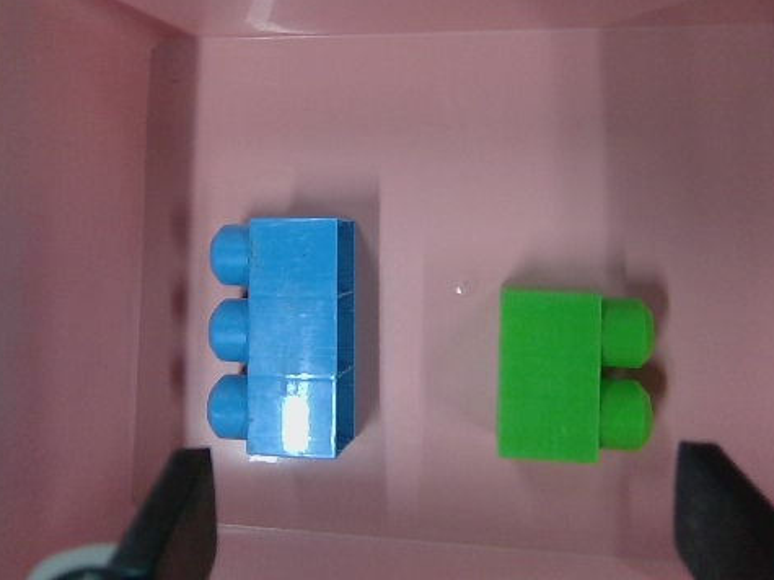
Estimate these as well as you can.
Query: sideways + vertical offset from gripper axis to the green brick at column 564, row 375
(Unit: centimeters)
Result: It's 5.6 centimeters right and 2.7 centimeters down in the gripper's frame.
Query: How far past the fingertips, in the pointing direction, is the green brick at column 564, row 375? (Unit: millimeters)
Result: That'd be 124 millimeters.
